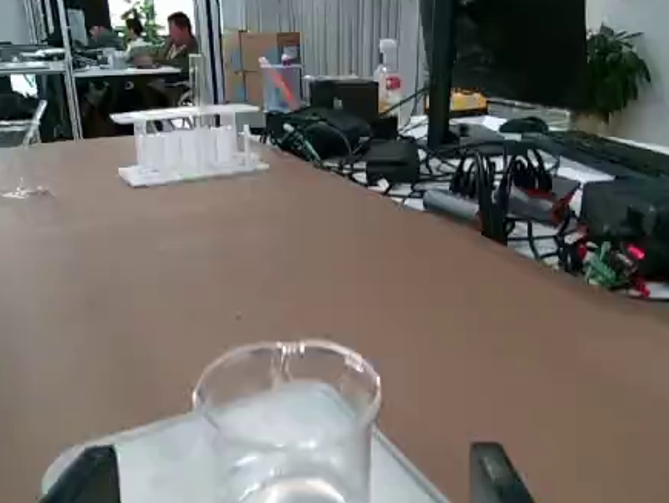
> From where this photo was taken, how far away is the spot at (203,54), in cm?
~127.3 centimeters.
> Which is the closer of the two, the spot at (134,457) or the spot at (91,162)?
The spot at (134,457).
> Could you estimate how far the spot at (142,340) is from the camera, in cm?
~44.0 centimeters.
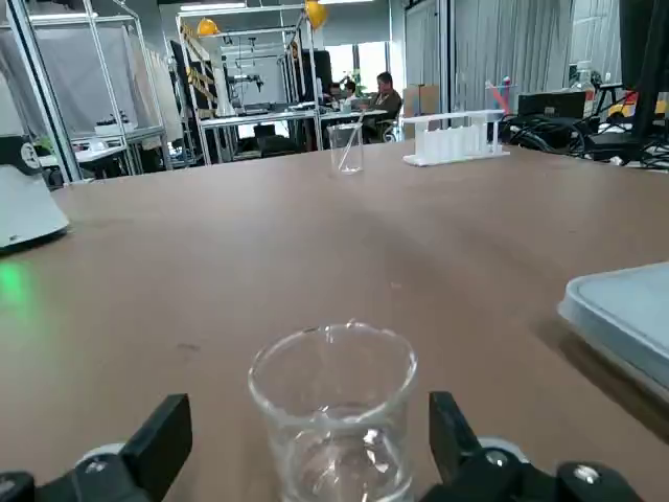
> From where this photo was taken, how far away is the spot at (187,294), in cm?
~37.7 centimeters.
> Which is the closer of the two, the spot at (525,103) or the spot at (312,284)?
The spot at (312,284).
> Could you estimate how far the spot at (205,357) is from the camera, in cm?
~27.9 centimeters.
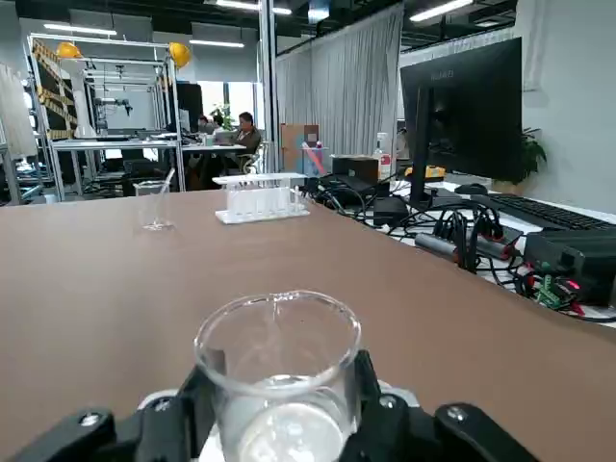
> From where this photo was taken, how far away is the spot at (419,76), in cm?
~112.7 centimeters.
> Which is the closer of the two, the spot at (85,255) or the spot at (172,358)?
The spot at (172,358).
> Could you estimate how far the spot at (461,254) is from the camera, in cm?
~62.1 centimeters.
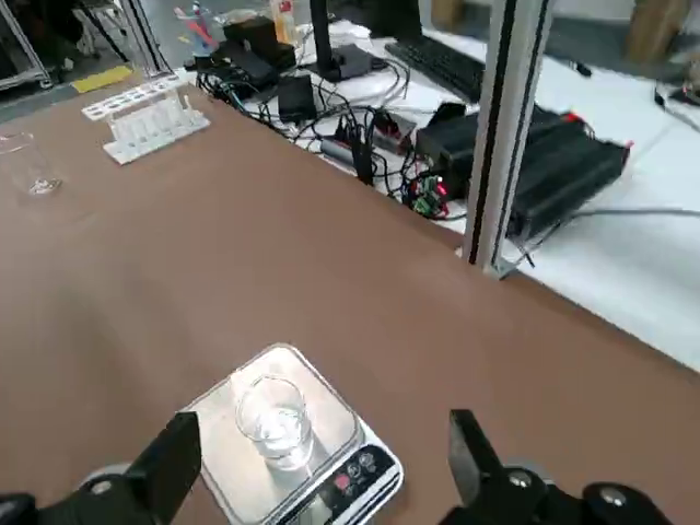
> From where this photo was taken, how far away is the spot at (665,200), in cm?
~66.3 centimeters.
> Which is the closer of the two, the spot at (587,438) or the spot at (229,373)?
The spot at (587,438).
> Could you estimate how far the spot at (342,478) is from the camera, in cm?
~38.8 centimeters.
